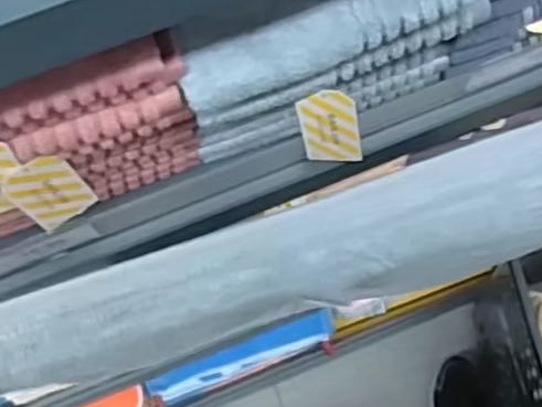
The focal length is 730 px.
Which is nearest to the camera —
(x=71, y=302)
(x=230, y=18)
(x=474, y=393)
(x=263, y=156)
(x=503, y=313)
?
(x=71, y=302)

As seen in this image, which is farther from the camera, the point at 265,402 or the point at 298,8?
the point at 265,402

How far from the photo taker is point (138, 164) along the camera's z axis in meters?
0.50

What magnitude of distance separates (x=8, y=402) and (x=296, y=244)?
865 millimetres

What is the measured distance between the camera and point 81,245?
529 millimetres

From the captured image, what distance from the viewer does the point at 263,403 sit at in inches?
59.65

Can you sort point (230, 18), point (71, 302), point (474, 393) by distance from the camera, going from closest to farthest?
point (71, 302) → point (230, 18) → point (474, 393)

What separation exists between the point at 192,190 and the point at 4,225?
0.14 meters

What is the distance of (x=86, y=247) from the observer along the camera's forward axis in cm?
54.5

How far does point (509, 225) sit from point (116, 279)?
0.618 ft

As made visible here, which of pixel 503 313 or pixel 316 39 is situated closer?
pixel 316 39

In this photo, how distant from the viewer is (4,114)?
1.162 ft

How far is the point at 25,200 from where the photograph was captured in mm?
439

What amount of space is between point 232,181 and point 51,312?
236 millimetres

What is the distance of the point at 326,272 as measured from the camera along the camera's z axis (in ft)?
1.15

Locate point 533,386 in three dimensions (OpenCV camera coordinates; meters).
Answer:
(0.396, 0.276, 1.083)

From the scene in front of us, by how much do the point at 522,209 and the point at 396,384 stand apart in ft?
3.94

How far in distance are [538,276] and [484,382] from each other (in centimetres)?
25.8

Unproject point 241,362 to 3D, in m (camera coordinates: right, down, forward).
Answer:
(-0.052, 0.281, 1.280)

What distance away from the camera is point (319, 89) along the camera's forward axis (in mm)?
445

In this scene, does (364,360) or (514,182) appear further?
(364,360)

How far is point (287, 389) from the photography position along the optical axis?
149.9cm

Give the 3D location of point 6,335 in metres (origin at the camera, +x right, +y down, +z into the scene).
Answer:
(-0.121, 0.060, 0.333)
